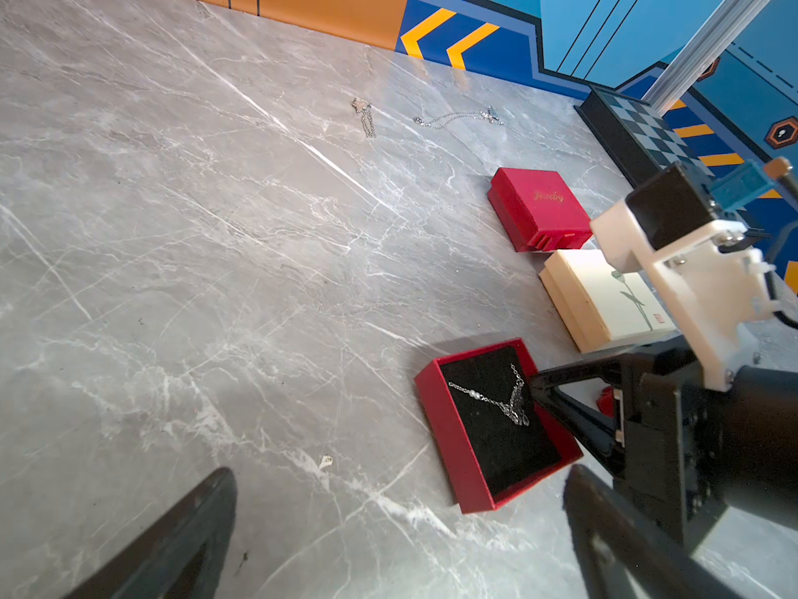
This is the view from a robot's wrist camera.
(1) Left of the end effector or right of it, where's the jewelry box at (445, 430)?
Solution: Right, no doubt.
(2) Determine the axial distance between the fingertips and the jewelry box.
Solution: Still 87 millimeters.
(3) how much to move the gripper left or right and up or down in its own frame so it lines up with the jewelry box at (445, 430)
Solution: Move 27 millimeters to the right and 77 millimeters down.
